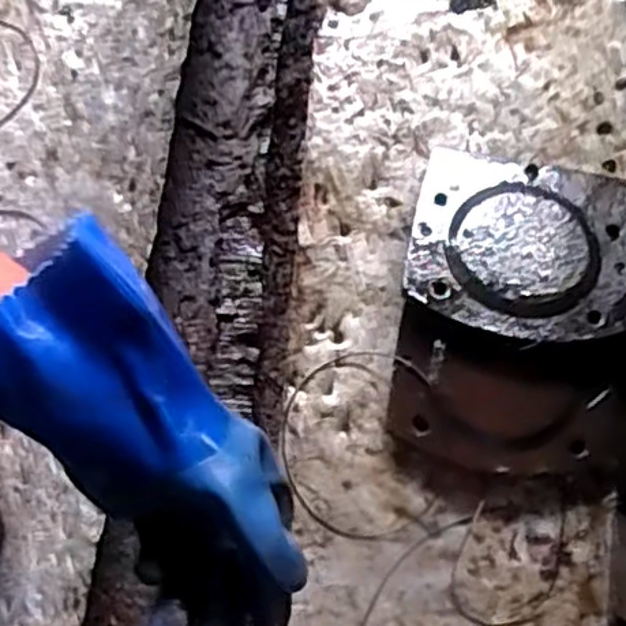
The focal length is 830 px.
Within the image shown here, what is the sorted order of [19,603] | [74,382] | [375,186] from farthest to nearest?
[375,186], [19,603], [74,382]

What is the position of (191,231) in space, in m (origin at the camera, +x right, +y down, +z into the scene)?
(-0.090, -0.060, 0.632)

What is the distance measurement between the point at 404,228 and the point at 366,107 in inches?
4.24

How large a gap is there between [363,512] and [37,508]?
0.718ft

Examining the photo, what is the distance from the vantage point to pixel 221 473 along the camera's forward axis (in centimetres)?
38.8

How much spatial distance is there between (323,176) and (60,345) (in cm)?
30.3

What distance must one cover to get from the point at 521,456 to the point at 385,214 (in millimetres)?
204

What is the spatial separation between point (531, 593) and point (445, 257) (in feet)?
0.78

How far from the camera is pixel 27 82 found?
729mm

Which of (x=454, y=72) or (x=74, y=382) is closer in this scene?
(x=74, y=382)

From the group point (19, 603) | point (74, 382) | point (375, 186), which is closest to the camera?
point (74, 382)

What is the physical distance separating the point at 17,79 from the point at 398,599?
0.53m

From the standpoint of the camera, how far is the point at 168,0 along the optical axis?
68.7cm

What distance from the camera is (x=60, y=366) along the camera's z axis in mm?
374

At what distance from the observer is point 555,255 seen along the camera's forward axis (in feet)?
1.89

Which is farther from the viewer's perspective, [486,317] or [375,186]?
[375,186]

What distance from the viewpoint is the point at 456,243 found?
1.936ft

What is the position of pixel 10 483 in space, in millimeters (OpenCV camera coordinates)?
(-210, 120, 589)

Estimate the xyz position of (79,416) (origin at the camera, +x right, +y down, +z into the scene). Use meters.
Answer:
(-0.103, 0.047, 0.375)

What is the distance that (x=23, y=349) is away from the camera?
36.7 centimetres

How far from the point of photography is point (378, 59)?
671mm

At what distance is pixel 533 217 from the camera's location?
0.59 meters

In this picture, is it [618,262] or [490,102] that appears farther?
[490,102]
